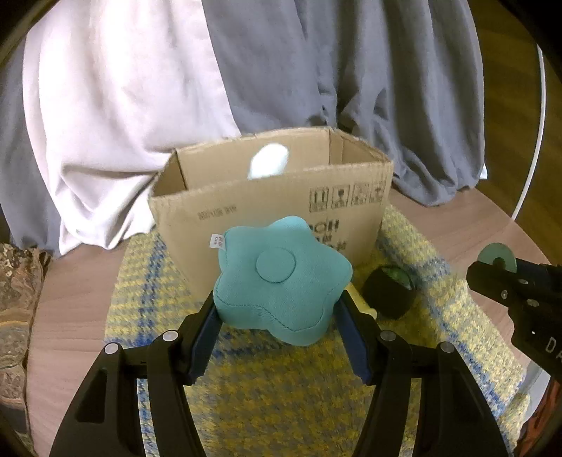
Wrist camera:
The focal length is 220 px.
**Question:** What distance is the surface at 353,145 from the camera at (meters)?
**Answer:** 0.25

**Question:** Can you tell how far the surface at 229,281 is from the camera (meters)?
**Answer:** 0.11

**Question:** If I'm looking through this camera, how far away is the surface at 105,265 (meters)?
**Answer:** 0.32

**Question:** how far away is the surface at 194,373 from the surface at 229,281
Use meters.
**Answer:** 0.05

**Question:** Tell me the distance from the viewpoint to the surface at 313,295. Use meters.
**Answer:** 0.10

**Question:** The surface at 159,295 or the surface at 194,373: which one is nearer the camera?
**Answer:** surface at 194,373

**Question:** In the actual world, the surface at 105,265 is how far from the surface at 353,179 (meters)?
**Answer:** 0.44

